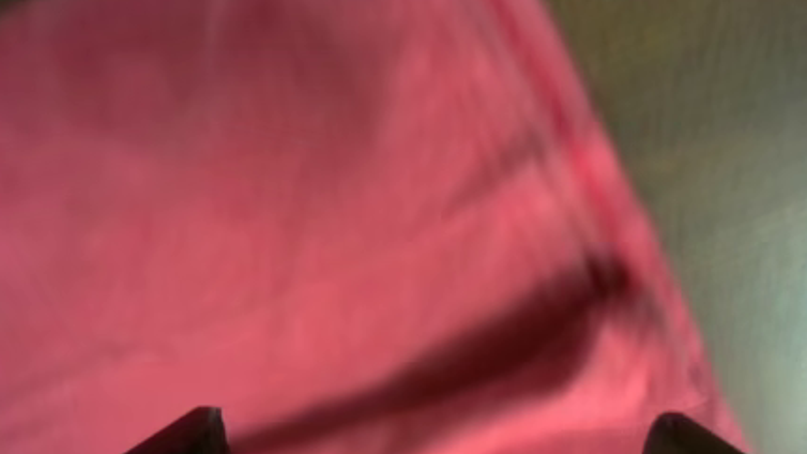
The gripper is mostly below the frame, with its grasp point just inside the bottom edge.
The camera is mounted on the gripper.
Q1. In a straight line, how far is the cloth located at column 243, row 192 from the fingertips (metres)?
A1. 0.145 m.

